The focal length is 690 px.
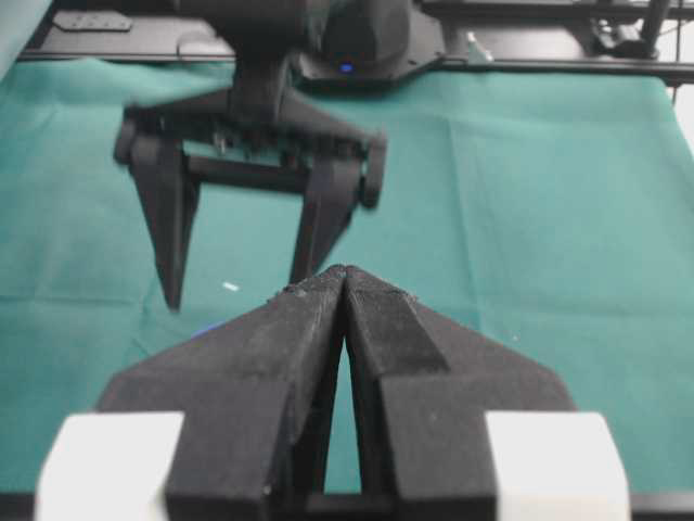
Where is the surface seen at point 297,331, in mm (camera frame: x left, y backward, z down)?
(4, -79, 9)

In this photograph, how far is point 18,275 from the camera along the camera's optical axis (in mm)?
493

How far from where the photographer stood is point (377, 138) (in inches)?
12.19

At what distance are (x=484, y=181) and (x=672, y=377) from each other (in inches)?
8.61

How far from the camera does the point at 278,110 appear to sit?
0.306 metres

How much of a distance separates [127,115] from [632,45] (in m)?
0.627

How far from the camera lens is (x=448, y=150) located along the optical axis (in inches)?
24.02

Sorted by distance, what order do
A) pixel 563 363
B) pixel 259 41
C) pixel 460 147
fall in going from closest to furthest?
pixel 259 41, pixel 563 363, pixel 460 147

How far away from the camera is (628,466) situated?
388 mm

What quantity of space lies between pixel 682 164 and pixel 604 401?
0.917ft

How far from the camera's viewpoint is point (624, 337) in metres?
0.456

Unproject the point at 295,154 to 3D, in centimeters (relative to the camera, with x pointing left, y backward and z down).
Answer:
(1.8, -31.4, -4.6)

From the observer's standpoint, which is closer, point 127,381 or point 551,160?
point 127,381

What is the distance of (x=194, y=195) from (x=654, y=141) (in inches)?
18.46

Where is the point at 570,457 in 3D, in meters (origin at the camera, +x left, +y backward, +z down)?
(-0.018, -0.051, 0.015)

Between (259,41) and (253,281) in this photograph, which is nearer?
(259,41)

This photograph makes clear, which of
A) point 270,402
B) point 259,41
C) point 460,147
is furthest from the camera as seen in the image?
point 460,147

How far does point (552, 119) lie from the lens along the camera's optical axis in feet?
2.122

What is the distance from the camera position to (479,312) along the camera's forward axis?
0.472m

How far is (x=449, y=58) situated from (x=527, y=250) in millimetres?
281

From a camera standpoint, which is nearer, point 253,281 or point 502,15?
point 253,281

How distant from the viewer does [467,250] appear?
51.7 cm

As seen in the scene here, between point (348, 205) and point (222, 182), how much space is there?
0.067 m
